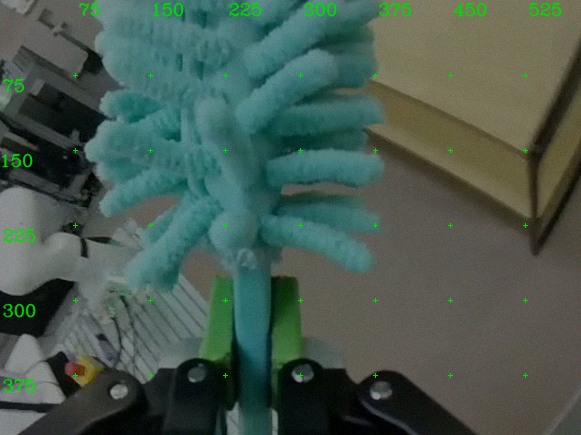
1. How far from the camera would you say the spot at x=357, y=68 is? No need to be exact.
10cm.
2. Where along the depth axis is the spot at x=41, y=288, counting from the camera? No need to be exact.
230cm.
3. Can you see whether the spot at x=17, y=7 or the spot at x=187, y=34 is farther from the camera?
The spot at x=17, y=7.
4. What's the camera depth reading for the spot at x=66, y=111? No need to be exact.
255cm.
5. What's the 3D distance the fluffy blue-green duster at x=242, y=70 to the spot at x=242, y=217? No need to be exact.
3cm.
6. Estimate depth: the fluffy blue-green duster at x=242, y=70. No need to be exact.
10cm.
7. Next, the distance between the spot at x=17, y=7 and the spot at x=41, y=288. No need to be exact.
154cm.
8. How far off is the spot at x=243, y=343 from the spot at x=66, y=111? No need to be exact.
285cm.
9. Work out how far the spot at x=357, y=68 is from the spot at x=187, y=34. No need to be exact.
4cm.
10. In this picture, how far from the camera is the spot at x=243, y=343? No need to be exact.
12cm.
